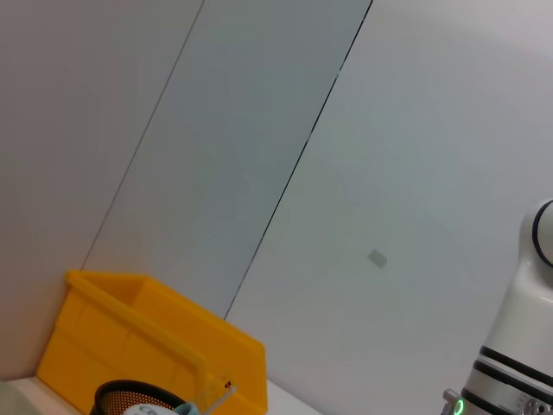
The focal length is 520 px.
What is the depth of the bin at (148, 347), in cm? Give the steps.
True span ≈ 22.5 cm
Edges: (47, 342), (260, 342)
Span in pixels = 260 - 47 = 213 px
Distance = focal length · true span / span in pixels = 520 · 22.5 / 213 = 54.9 cm
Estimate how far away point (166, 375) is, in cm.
49.0
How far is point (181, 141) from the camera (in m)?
0.618
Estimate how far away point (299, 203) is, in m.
0.921
